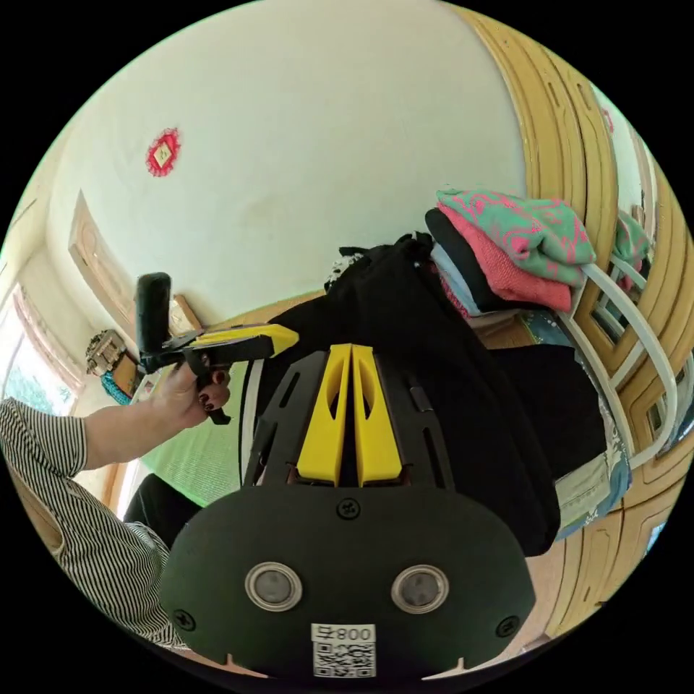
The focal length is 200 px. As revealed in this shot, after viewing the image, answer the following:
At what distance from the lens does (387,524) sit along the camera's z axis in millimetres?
40

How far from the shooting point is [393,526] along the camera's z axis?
0.04 metres

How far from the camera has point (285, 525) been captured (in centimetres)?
3.9

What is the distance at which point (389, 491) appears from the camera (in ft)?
0.16

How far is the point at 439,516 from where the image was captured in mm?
41

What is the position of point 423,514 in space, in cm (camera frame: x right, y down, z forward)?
(1.9, 4.3, 4.2)

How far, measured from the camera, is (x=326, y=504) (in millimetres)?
45

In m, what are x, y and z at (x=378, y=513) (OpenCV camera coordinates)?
(0.007, 0.042, 0.043)

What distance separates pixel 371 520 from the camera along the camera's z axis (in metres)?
0.04

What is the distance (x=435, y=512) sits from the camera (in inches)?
1.64

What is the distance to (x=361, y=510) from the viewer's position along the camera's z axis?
4.4cm

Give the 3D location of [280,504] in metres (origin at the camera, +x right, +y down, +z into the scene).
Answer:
(-0.019, 0.041, 0.044)
